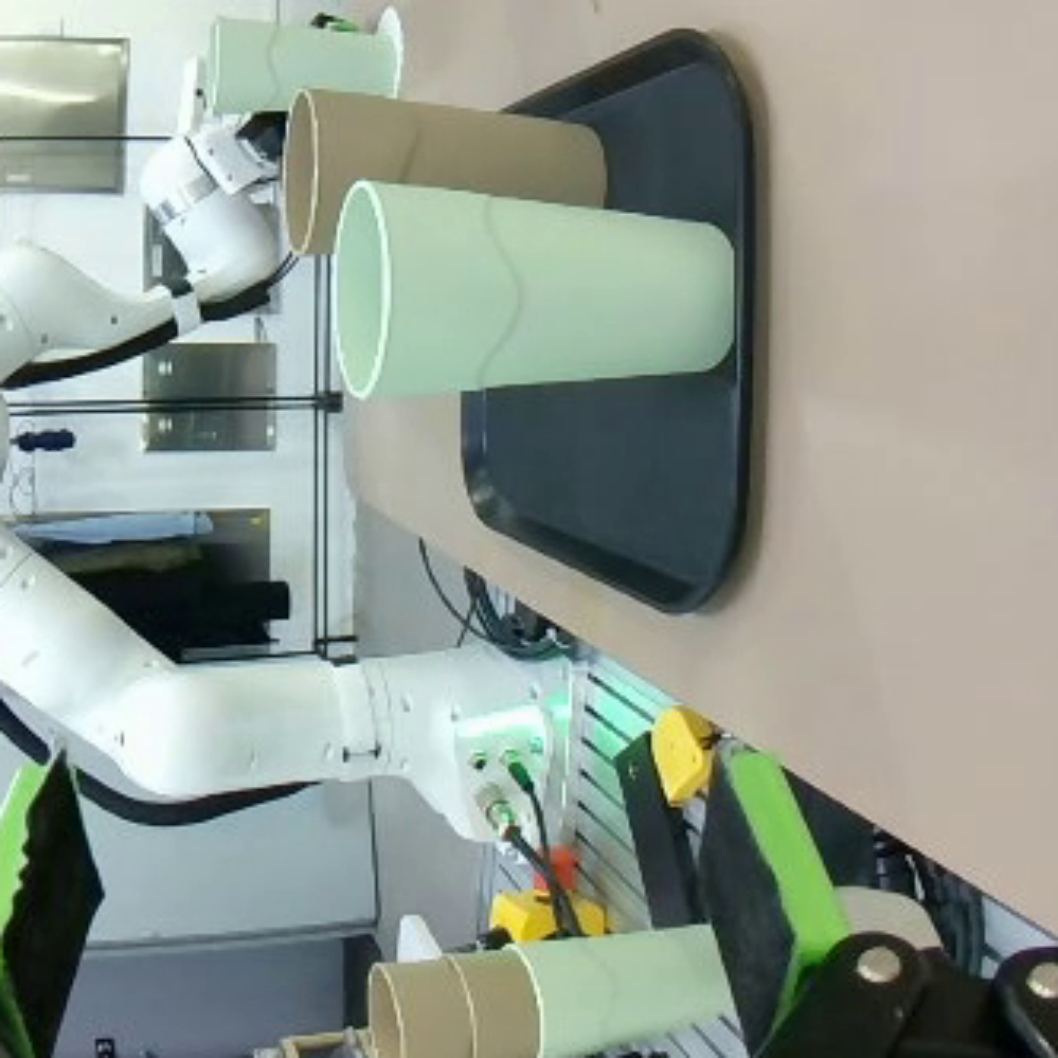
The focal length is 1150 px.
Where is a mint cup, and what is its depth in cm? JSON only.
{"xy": [468, 290], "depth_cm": 42.4}
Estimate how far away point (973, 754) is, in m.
0.33
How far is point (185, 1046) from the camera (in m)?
4.57
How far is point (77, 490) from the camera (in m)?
4.14
